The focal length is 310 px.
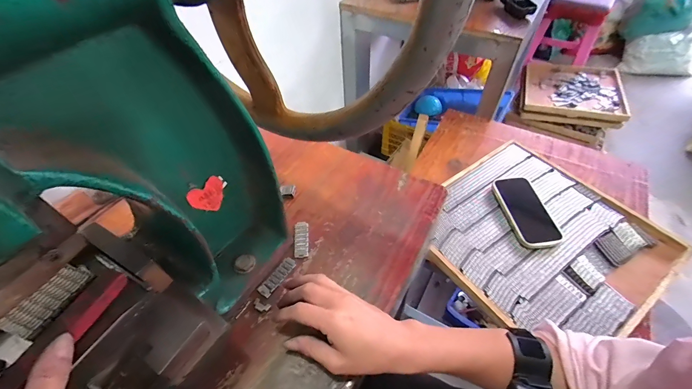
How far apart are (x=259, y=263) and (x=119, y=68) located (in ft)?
0.843

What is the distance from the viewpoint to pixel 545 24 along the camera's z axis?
6.123 feet

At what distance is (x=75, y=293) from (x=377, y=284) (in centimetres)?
28.0

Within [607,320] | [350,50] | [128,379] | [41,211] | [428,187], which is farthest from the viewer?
[350,50]

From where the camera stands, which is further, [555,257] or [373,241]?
[555,257]

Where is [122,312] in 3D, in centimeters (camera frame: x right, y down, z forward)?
(-17.8, 9.4, 25.0)

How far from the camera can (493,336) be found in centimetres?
32.9

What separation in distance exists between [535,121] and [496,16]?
0.863 m

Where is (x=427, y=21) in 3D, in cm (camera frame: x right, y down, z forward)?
(4.9, -10.4, 18.9)

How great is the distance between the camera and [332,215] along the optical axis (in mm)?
440

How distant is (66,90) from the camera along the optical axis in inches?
7.61

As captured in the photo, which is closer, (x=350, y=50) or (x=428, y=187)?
(x=428, y=187)

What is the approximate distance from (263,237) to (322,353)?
165 mm

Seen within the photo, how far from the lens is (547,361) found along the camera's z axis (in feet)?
0.987

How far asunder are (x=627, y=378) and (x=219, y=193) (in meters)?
0.411

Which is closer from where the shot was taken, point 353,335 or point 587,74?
point 353,335

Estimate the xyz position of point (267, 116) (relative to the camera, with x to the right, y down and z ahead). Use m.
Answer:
(-0.088, -0.088, 0.356)

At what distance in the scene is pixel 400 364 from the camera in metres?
0.293

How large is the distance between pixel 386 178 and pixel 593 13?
1905mm

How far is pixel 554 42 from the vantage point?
80.36 inches

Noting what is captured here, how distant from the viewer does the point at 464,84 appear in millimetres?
1421

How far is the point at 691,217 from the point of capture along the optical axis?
1248 mm

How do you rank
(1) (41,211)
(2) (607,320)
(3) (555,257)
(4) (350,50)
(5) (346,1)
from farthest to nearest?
(4) (350,50) > (5) (346,1) > (3) (555,257) > (2) (607,320) > (1) (41,211)
